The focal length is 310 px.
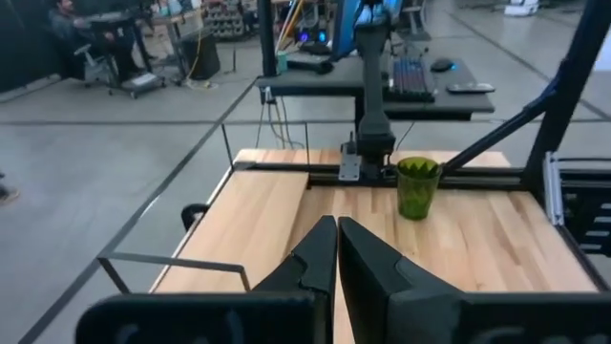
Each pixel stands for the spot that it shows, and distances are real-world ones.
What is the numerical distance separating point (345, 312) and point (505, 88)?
11.529 ft

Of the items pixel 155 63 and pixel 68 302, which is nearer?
pixel 68 302

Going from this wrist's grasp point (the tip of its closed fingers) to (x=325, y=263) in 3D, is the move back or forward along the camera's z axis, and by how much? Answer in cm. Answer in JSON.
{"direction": "back", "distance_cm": 4.0}

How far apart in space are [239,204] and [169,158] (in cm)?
238.4

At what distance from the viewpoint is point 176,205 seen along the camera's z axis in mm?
2249

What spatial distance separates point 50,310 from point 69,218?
833 mm

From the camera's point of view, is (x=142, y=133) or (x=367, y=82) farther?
(x=142, y=133)

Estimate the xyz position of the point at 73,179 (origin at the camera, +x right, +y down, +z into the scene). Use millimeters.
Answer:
(-2061, 34, 2692)

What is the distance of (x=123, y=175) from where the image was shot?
2.66m

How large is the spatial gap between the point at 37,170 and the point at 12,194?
0.38 meters

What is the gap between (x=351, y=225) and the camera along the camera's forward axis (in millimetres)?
95

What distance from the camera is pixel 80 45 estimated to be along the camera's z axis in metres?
4.23

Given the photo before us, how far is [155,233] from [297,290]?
224.4cm

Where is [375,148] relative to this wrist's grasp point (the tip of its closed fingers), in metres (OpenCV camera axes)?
(0.143, -0.079, 0.591)

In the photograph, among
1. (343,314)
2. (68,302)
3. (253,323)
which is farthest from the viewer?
(68,302)

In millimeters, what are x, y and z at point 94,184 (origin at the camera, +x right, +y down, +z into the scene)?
(-1800, 81, 2586)

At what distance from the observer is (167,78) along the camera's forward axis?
4576 millimetres

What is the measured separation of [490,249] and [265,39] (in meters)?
0.89

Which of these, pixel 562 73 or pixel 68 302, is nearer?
pixel 562 73

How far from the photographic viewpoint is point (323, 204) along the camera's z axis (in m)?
0.77

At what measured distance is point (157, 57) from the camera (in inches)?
182.74

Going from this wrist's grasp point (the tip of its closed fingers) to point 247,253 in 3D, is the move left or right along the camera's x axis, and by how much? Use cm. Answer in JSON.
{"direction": "left", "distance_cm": 12.9}

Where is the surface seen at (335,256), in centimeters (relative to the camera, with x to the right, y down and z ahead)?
(0.7, 2.0, 7.5)

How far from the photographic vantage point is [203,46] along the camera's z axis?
4.39 metres

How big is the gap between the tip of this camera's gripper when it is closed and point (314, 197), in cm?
69.0

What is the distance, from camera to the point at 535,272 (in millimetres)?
560

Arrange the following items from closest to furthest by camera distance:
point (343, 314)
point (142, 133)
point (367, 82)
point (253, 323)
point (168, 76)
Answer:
1. point (253, 323)
2. point (343, 314)
3. point (367, 82)
4. point (142, 133)
5. point (168, 76)
